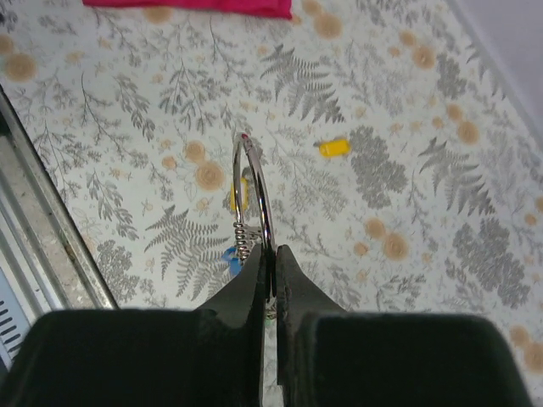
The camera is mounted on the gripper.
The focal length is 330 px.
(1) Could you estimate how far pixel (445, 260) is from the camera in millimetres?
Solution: 501 mm.
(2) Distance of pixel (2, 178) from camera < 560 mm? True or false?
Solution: True.
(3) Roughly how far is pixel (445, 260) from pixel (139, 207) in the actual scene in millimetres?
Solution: 450 mm.
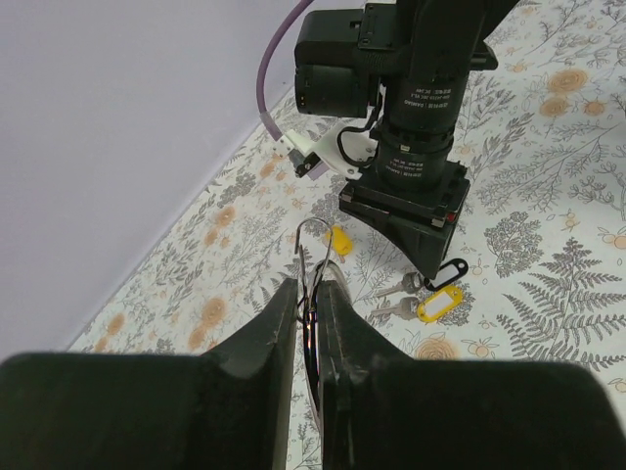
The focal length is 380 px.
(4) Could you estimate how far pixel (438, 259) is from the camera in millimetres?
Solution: 346 mm.
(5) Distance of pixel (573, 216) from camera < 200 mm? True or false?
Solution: False.
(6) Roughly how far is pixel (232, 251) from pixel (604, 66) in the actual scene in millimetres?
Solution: 528 mm.
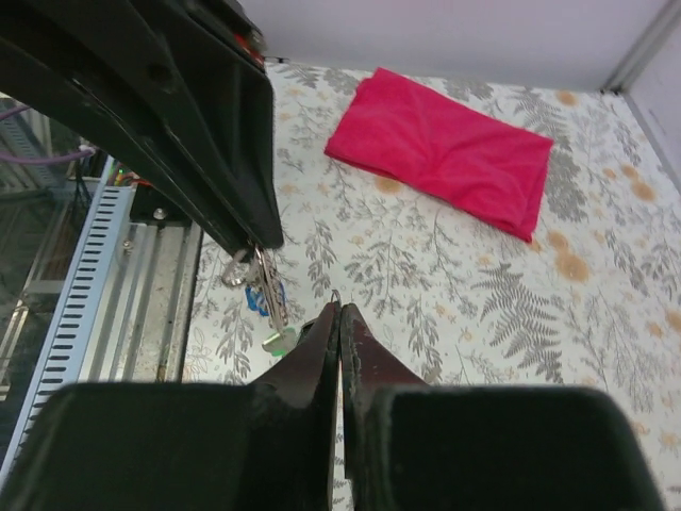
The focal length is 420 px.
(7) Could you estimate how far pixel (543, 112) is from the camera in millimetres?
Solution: 701 mm.
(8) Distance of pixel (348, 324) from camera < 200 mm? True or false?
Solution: True.
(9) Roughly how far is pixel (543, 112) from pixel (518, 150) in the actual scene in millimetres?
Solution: 144 mm.
